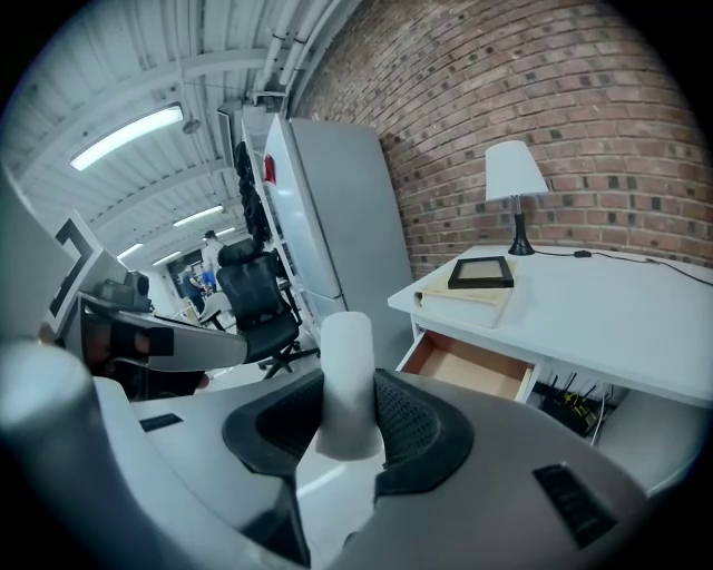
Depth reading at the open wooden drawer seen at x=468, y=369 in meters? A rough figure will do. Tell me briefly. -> I'd estimate 0.39 meters.
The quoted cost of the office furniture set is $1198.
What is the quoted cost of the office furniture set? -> $1198
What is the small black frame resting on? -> It is resting on a pale, cream-coloured book or album.
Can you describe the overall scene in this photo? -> A wide fisheye view shows a robot gripper in the foreground of an indoor workspace with a brick wall and long ceiling lights. On the right is a white desk with a lamp and an open drawer, and a tall grey refrigerator-like cabinet stands beside it. A black office chair and people can be seen farther back on the left.
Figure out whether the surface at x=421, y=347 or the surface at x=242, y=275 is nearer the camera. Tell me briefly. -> The surface at x=421, y=347 is nearer.
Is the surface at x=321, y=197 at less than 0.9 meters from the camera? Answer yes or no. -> yes
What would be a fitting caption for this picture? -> A robot gripper's fisheye view of a white desk against a brick wall.
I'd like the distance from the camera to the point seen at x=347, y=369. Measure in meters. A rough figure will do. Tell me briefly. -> Around 0.10 meters.
